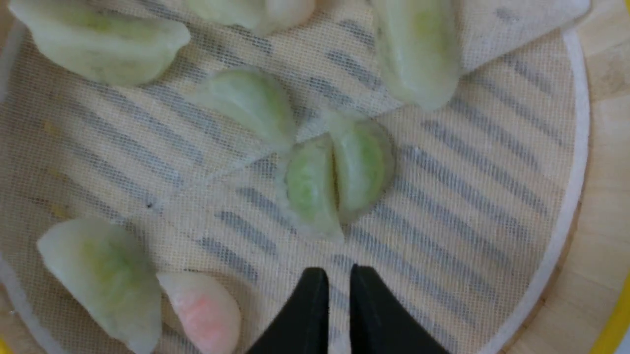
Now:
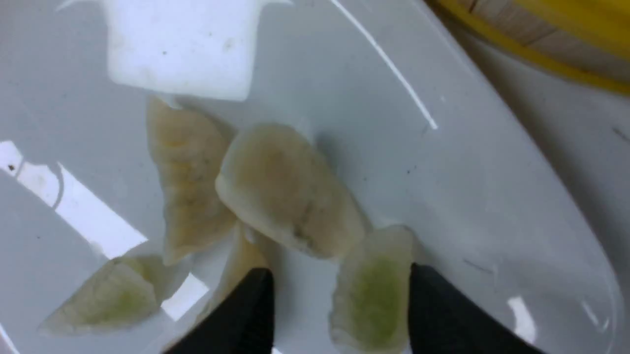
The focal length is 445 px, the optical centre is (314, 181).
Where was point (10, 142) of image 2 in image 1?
out of view
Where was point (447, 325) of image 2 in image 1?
on the gripper
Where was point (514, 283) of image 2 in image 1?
on the gripper
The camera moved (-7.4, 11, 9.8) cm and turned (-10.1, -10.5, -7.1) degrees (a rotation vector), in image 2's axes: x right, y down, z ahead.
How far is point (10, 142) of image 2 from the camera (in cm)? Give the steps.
Match in image 1: out of view, so can't triangulate
Depth ≈ 17.1 cm
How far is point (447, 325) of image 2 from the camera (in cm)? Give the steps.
Match in image 1: it moves with the camera, so can't triangulate
Depth ≈ 9.5 cm
